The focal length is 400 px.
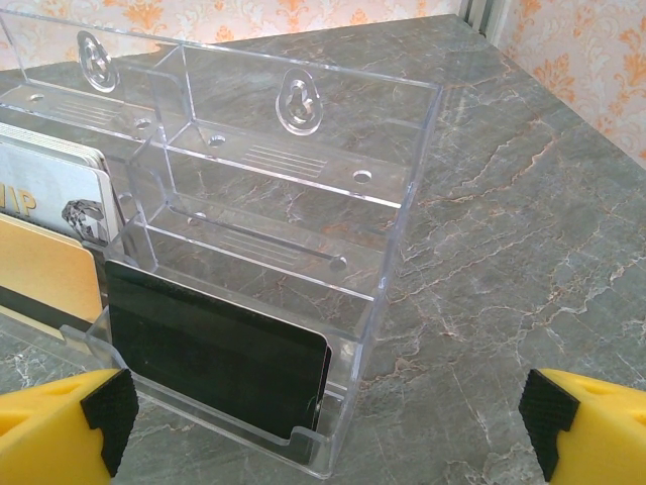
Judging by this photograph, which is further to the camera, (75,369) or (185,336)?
(75,369)

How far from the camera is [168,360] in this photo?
0.467 ft

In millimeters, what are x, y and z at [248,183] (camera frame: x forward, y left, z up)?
(219, 43, 31)

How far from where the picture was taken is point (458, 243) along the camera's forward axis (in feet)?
0.693

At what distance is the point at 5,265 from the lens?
17.0 centimetres

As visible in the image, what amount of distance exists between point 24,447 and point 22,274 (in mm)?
136

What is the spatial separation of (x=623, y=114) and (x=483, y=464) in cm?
30.8

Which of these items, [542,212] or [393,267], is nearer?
[393,267]

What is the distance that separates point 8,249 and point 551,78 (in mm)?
439

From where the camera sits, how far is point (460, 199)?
23.3cm

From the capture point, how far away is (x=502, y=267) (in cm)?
20.1

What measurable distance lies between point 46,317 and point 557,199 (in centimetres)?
27.4

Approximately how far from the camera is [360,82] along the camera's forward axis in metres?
0.322

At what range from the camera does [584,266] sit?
0.201 metres

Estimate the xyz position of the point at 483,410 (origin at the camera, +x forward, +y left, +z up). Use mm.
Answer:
(155, -62, -68)

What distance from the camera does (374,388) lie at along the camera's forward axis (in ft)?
0.531

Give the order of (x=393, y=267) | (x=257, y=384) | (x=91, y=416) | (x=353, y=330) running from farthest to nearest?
(x=393, y=267) > (x=353, y=330) > (x=257, y=384) > (x=91, y=416)
